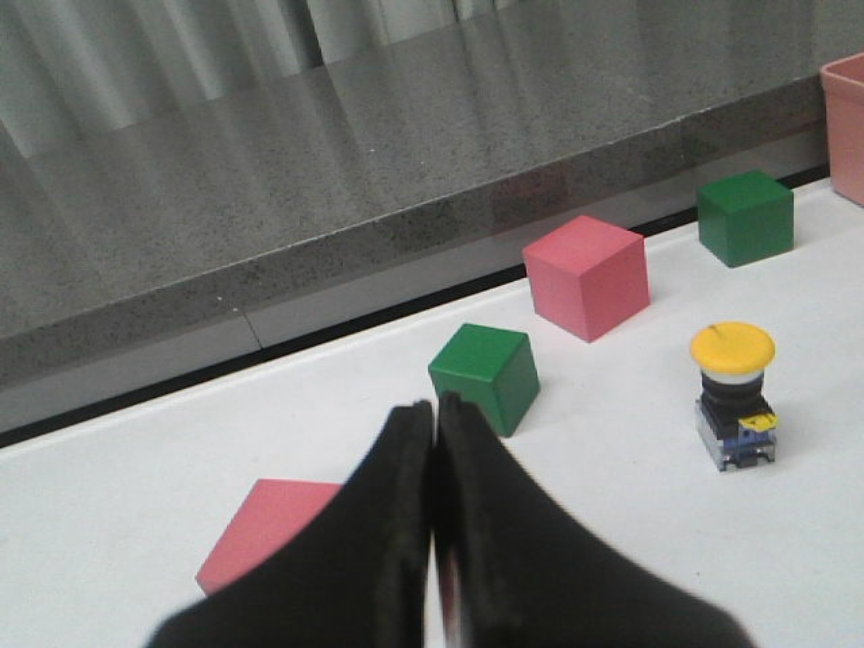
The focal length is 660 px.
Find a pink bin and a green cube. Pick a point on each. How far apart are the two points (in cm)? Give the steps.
Pink bin: pixel (841, 74), depth: about 50.1 cm
Green cube: pixel (483, 363), depth: about 40.4 cm
Difference across the image: about 34.5 cm
Depth difference = 50.1 - 40.4 = 9.7 cm
Distance = sqrt(difference across the image^2 + depth difference^2) = sqrt(34.5^2 + 9.7^2) = 35.8 cm
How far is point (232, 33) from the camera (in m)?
1.036
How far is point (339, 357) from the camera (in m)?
0.535
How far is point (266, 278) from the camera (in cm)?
51.5
